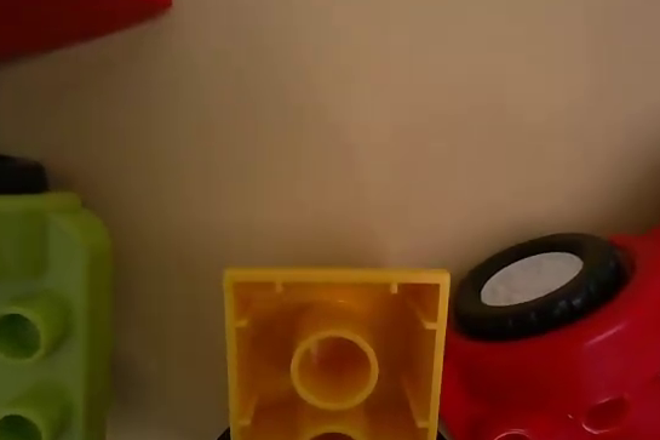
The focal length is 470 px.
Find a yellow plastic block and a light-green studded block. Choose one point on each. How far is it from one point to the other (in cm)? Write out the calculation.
Yellow plastic block: pixel (332, 400), depth ~ 7.0 cm
Light-green studded block: pixel (28, 333), depth ~ 7.4 cm
Offset across the image ~ 4.9 cm
Depth offset = 7.4 - 7.0 = 0.4 cm
Total distance = sqrt(offset across the image**2 + depth offset**2) = sqrt(4.9**2 + 0.4**2) = 4.9 cm
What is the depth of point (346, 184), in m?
0.088
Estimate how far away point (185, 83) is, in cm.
8.2
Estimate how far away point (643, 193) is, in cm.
9.1
